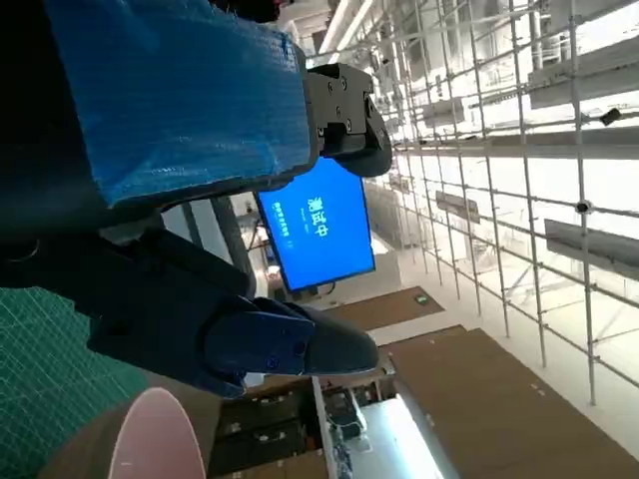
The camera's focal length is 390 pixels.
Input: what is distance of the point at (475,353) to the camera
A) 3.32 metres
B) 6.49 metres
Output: A
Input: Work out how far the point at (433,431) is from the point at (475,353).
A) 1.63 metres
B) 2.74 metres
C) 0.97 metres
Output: C
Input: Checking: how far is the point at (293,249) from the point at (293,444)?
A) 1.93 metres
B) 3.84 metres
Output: A
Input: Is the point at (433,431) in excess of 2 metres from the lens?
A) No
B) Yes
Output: B
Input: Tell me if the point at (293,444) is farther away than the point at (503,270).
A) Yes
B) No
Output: B
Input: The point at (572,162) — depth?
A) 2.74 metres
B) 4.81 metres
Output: A
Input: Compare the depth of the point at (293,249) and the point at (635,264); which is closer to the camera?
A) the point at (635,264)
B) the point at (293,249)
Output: B
